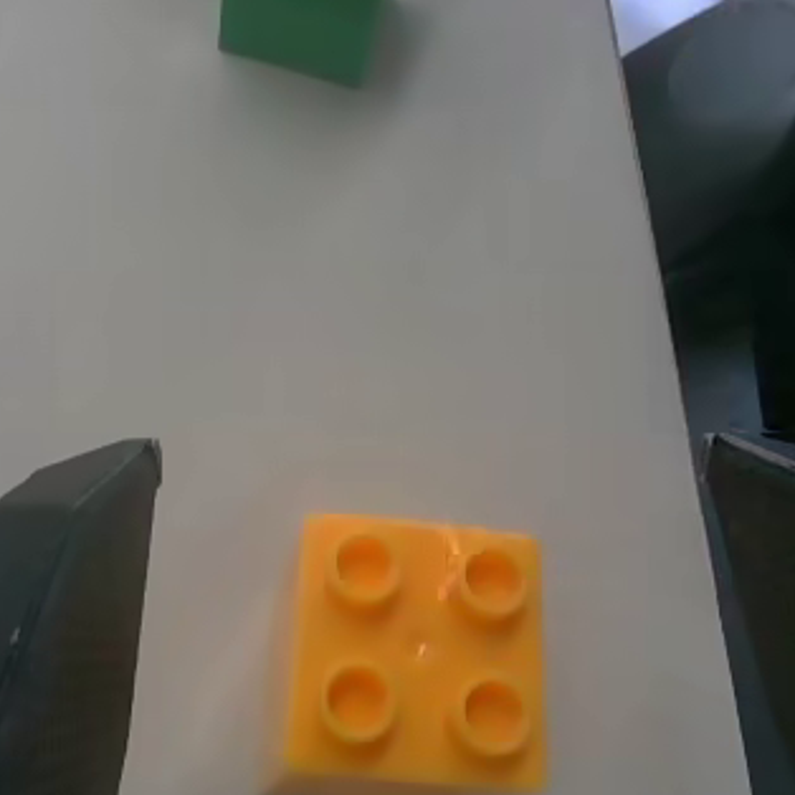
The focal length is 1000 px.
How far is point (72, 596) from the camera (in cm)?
7.2
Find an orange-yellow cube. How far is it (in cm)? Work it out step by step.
Location: (411, 669)
Edge pixels: (282, 655), (540, 655)
Apparent span = 540 - 282 = 258 px
Physical span ≈ 3.2 cm
Depth = focal length × physical span / apparent span = 1000 × 3.2 / 258 = 12.4 cm
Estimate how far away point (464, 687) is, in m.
0.118
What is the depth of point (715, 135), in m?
0.399
